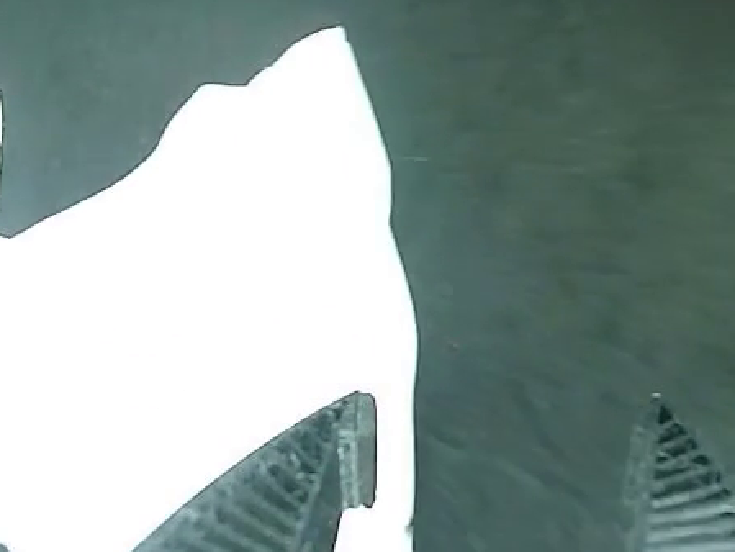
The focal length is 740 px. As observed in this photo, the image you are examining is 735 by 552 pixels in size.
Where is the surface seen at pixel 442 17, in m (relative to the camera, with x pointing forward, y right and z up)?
(0.225, 0.023, 0.078)

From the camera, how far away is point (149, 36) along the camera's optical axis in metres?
0.248

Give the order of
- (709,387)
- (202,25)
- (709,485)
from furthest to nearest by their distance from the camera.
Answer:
(202,25) → (709,387) → (709,485)

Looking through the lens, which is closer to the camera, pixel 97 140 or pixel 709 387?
pixel 709 387

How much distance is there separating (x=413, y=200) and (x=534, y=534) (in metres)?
0.103

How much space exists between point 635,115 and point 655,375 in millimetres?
74

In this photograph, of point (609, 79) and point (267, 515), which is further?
point (609, 79)

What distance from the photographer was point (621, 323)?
0.680 ft

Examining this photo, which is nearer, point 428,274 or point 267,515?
point 267,515

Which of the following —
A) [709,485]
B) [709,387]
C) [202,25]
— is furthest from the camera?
[202,25]

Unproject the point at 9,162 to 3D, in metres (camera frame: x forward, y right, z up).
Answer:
(0.255, -0.120, 0.038)

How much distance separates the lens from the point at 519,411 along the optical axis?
8.40 inches

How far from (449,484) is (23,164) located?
174 millimetres

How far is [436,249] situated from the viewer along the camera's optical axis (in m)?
0.221

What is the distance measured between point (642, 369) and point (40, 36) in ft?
0.726

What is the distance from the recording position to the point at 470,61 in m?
0.223

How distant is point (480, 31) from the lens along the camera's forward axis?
223mm

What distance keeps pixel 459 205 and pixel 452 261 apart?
0.055 feet

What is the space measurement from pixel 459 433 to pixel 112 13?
0.176 meters

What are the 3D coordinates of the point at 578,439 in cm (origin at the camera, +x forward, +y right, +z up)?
(20.9, 6.0, -4.7)

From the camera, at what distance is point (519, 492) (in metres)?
0.212

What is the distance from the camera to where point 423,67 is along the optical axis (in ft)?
0.741

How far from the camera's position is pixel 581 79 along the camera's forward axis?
215mm
